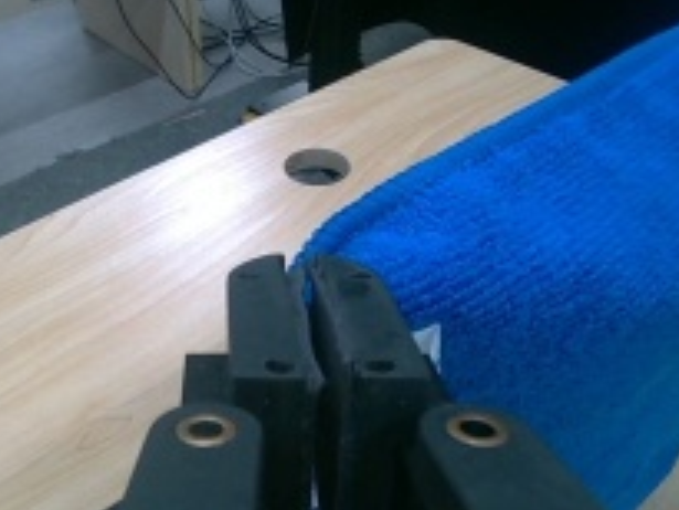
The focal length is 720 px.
depth to the cloth near (597, 240) (m) = 0.159
distant one of point (276, 408), point (1, 38) = point (1, 38)
deeper of point (107, 193) and point (240, 114) = point (240, 114)
distance between point (240, 114) and point (276, 408) (m) = 1.709
